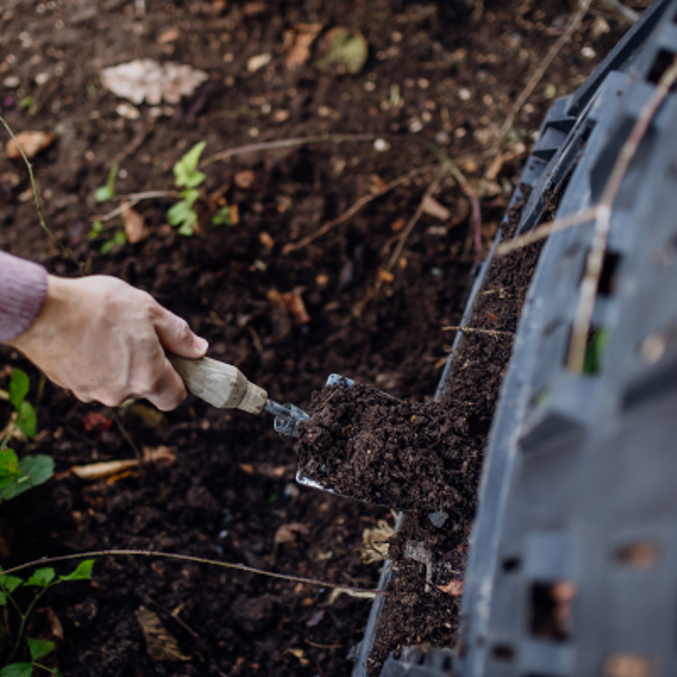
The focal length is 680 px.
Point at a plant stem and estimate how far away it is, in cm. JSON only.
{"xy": [36, 193], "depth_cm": 62.6}
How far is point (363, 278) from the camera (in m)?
0.728
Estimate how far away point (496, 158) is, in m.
0.738
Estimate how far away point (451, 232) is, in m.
0.733
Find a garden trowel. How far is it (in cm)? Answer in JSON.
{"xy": [244, 396], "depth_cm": 49.6}
